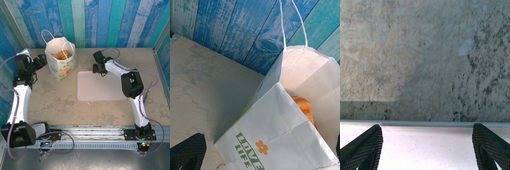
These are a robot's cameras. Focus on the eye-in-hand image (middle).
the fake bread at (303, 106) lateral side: right
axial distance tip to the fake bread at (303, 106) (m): 0.175
